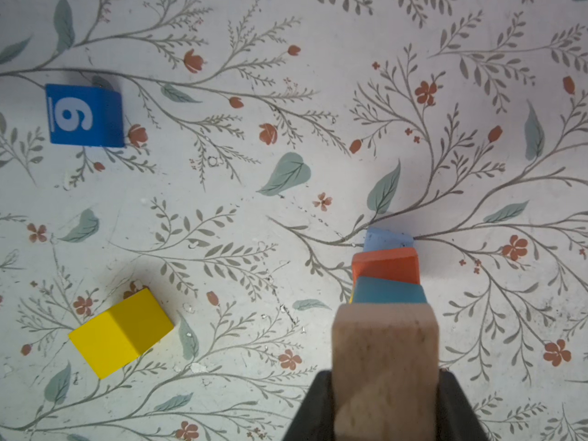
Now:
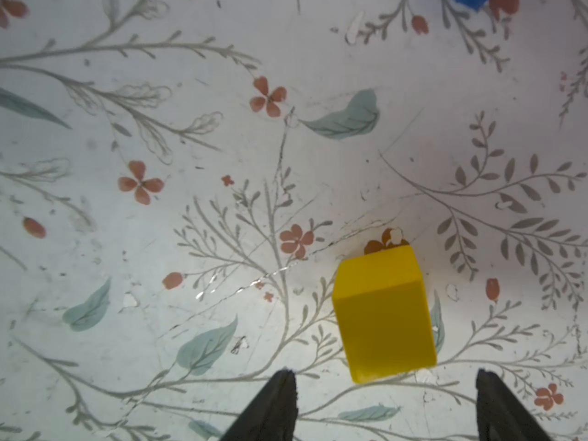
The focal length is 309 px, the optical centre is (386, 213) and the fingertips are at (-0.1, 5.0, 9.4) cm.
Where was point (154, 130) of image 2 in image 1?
out of view
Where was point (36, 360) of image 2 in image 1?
out of view
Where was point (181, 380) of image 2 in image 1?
[52, 410]
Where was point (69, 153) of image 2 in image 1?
out of view
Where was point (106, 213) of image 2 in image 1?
out of view
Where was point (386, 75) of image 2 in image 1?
[93, 198]
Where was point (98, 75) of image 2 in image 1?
out of view
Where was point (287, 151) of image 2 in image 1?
[58, 257]
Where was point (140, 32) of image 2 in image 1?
out of view
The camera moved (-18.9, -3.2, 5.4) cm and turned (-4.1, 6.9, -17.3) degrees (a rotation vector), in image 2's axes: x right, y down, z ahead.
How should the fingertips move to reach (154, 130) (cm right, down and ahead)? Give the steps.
In image 1: out of view, so can't triangulate
Estimated depth ≈ 10.8 cm
Right of the camera = (x − centre x) × depth ÷ focal length = (154 − 386) × 10.8 ÷ 309 = -8.1 cm
Down from the camera = (y − centre y) × depth ÷ focal length = (130 − 213) × 10.8 ÷ 309 = -2.9 cm
From the fingertips = (right, down, depth) − fingertips = (-8.1, -2.9, 10.8) − (-0.1, 5.0, 9.4) = (-8.0, -7.9, 1.4) cm
Would closing now pinch that exact spot? no
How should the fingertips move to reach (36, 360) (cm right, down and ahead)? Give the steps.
In image 1: out of view, so can't triangulate
Estimated depth ≈ 12.3 cm
Right of the camera ≈ -14.0 cm
Down from the camera ≈ 5.5 cm
From the fingertips = (right, down, depth) − fingertips = (-14.0, 5.5, 12.3) − (-0.1, 5.0, 9.4) = (-13.9, 0.5, 2.9) cm
Would closing now pinch that exact spot? no
